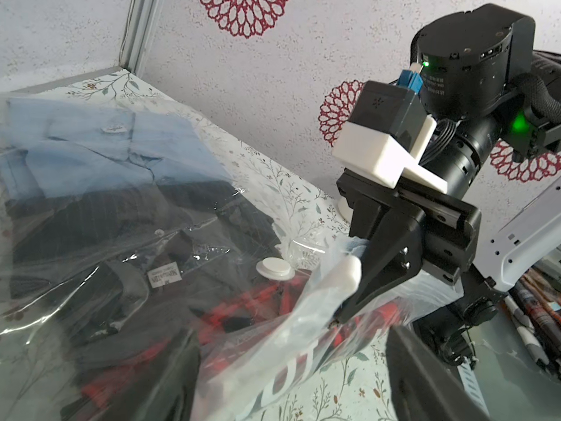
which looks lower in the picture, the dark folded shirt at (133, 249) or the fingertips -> the fingertips
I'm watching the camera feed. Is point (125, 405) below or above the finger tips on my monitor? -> below
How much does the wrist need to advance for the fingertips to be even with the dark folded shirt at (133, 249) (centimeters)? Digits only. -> 21.1
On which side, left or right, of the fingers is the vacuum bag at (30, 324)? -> left
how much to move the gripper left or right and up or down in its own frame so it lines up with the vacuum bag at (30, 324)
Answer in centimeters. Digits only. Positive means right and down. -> [-22.7, 13.4]
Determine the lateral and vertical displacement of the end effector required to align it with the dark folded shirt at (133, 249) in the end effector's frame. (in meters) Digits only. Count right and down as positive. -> [-0.192, 0.144]
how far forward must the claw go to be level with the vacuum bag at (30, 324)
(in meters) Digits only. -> 0.109
